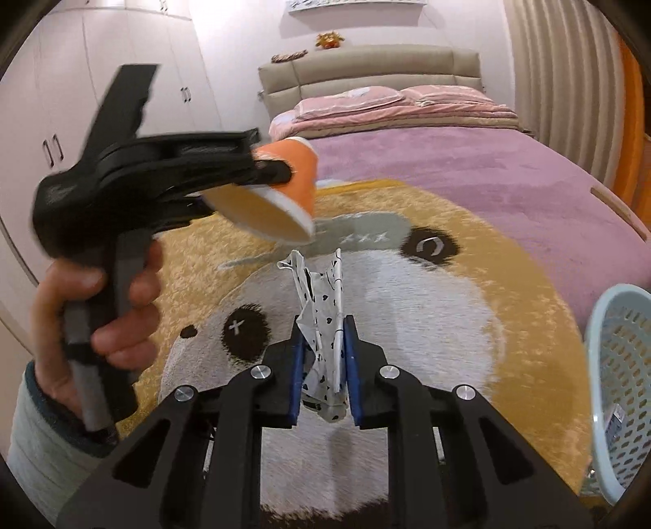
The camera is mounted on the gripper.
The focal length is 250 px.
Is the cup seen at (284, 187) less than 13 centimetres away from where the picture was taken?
no

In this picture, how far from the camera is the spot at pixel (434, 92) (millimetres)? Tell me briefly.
The spot at pixel (434, 92) appears at a camera distance of 1221 millimetres.

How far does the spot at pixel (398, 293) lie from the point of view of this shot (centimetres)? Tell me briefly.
Along the camera's viewing axis, the spot at pixel (398, 293) is 18.9 centimetres out.

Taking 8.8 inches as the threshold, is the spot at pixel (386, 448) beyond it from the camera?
no

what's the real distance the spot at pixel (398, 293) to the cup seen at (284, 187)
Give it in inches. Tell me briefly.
Going straight from the spot at pixel (398, 293) to the cup seen at (284, 187) covers 4.6 inches.

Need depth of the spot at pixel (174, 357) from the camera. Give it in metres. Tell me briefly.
From the lens, the spot at pixel (174, 357) is about 0.189 metres away.

